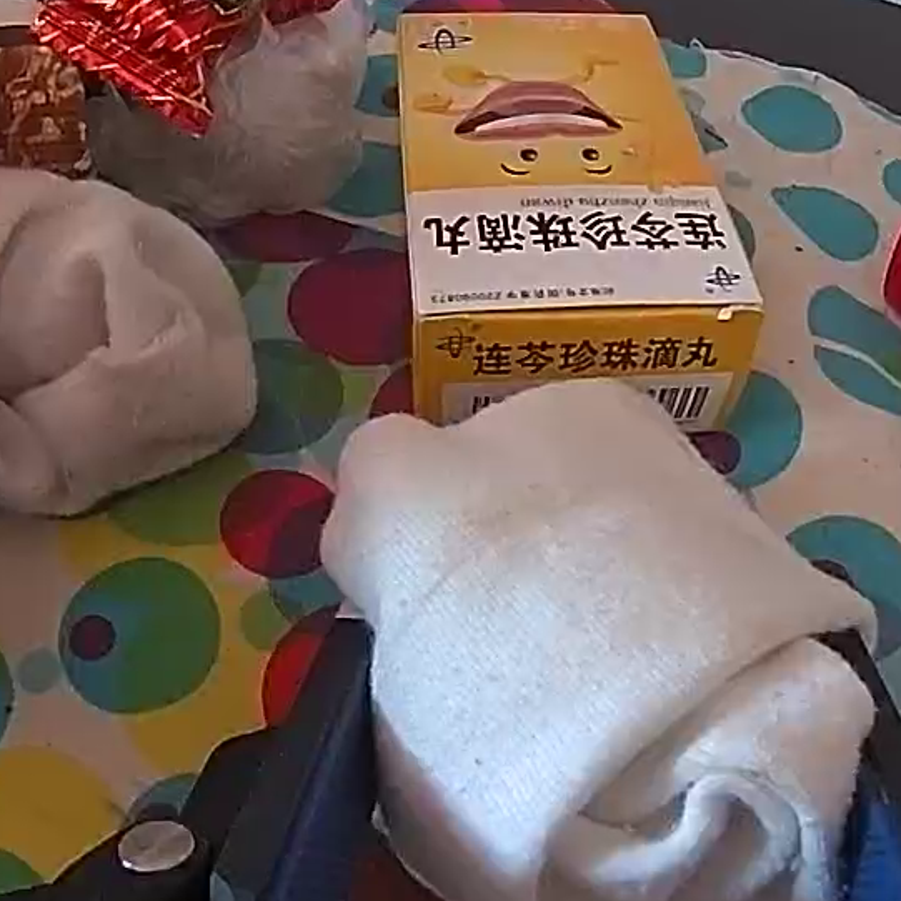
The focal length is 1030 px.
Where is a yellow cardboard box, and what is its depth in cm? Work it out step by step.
Location: (568, 225)
Endpoints: (408, 226), (731, 215)
Span in pixels = sqrt((731 - 408)**2 + (226 - 215)**2) = 323 px
Physical span ~ 5.1 cm
Distance from the camera = focal length * physical span / span in pixels = 1030 * 5.1 / 323 = 16.3 cm
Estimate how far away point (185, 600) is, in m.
0.136
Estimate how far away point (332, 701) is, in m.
0.099
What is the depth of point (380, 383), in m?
0.165
